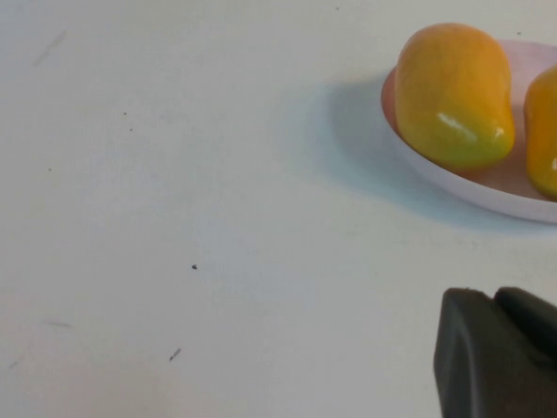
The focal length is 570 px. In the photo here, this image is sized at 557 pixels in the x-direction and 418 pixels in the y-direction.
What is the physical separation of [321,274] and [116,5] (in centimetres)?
35.4

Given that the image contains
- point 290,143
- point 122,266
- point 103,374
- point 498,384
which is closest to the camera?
point 498,384

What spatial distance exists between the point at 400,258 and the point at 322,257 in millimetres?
39

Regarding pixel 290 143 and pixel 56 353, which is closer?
pixel 56 353

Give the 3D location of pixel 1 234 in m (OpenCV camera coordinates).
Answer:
(-0.149, 0.014, 0.306)

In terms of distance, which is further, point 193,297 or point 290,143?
point 290,143

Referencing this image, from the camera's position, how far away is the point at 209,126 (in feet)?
1.24

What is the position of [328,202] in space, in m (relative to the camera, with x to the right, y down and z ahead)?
(0.028, -0.003, 0.322)

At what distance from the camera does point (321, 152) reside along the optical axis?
355mm

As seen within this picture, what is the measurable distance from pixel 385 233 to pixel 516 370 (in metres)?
0.23

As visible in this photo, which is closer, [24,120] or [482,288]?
[482,288]

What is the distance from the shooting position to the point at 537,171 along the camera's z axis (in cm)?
30.3

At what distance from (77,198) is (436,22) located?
32.6cm

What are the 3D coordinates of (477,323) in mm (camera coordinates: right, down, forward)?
(33, 19, 95)

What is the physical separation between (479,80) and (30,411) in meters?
0.27

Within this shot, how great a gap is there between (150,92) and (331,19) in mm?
176

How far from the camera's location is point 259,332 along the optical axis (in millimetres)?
259

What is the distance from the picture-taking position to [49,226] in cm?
31.0

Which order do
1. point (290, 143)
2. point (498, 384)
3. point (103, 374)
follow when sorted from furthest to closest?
point (290, 143) → point (103, 374) → point (498, 384)

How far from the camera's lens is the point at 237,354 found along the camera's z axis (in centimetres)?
25.1

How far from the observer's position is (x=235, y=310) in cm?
26.8

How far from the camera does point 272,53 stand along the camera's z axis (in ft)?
1.46

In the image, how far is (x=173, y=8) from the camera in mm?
504
